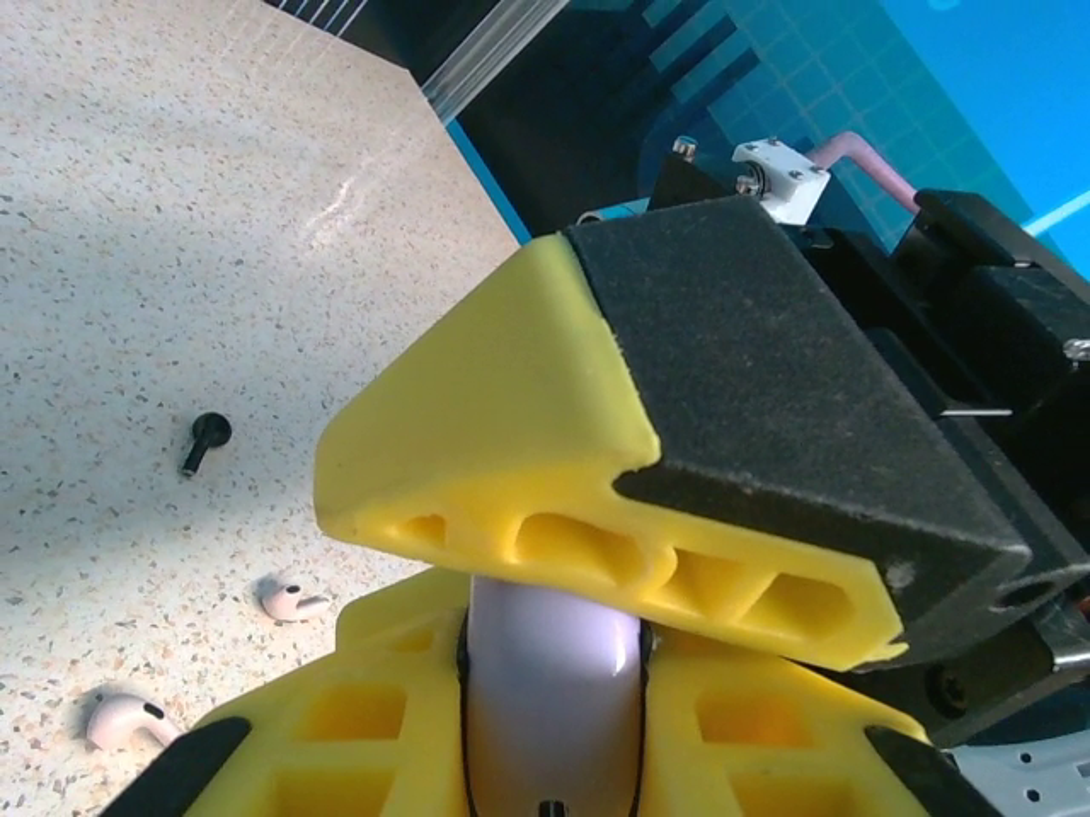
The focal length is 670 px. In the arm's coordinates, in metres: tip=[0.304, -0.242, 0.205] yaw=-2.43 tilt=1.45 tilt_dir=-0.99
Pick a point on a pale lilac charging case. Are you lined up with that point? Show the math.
Pale lilac charging case: pixel (554, 690)
Going straight down, the gripper lands at: (553, 651)
Error right in the picture: about -0.013 m
Error up in the picture: about -0.017 m
Picture right, in the arm's axes = (cos(yaw), sin(yaw)) = (cos(-2.43), sin(-2.43)) = (-0.757, -0.653)
Picture up, in the arm's axes = (-sin(yaw), cos(yaw)) = (0.653, -0.757)
Move = error right * picture right + error up * picture up = -0.013 * (-0.757, -0.653) + (-0.017) * (0.653, -0.757) = (-0.001, 0.021) m
Target = tip + move = (0.304, -0.242) + (-0.001, 0.021) = (0.303, -0.221) m
Length of the move = sqrt((-0.001)^2 + 0.021^2) = 0.021 m
Lined up (within 0.02 m)? 0.021 >= 0.02, so no
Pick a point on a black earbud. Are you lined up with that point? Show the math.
Black earbud: pixel (206, 439)
Going straight down, the gripper lands at: (553, 651)
Error right in the picture: about -0.028 m
Error up in the picture: about 0.165 m
Picture right, in the arm's axes = (cos(yaw), sin(yaw)) = (cos(-2.43), sin(-2.43)) = (-0.757, -0.653)
Picture up, in the arm's axes = (-sin(yaw), cos(yaw)) = (0.653, -0.757)
Move = error right * picture right + error up * picture up = -0.028 * (-0.757, -0.653) + 0.165 * (0.653, -0.757) = (0.129, -0.107) m
Target = tip + move = (0.304, -0.242) + (0.129, -0.107) = (0.433, -0.349) m
Length of the move = sqrt(0.129^2 + (-0.107)^2) = 0.168 m
Lined up (within 0.02 m)? 0.168 >= 0.02, so no
